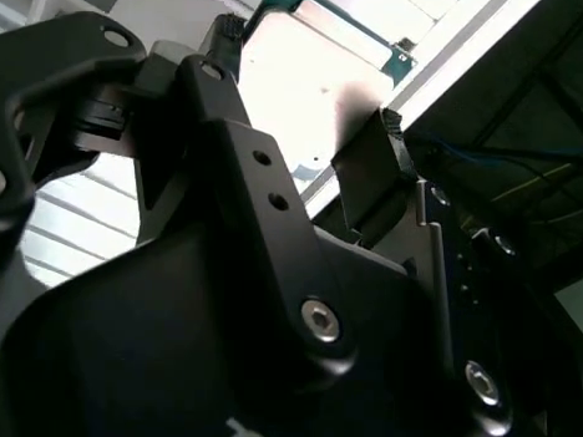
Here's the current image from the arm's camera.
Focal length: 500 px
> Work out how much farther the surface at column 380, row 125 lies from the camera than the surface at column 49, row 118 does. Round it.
Close to 0.06 m.
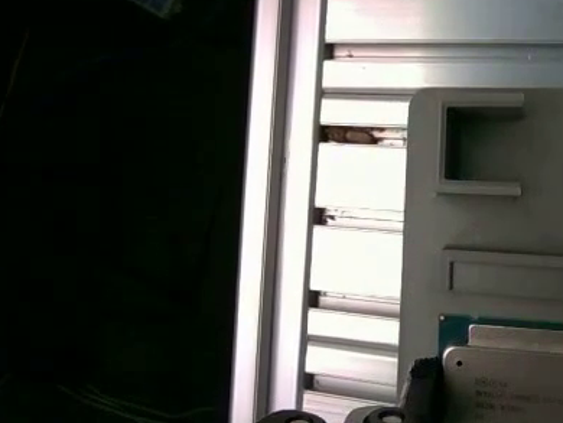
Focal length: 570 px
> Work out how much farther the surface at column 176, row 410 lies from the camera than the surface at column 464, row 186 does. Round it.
Close to 0.96 m.
